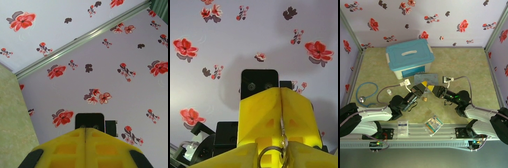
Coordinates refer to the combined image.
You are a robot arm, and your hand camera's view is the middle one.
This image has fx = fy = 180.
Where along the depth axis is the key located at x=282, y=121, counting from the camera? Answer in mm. 96
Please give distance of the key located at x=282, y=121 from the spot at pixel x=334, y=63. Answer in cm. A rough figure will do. 68
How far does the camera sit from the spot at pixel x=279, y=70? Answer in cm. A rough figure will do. 73
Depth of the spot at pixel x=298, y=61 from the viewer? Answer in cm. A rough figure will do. 72
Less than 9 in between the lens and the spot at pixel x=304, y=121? yes
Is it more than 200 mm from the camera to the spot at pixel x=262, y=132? no
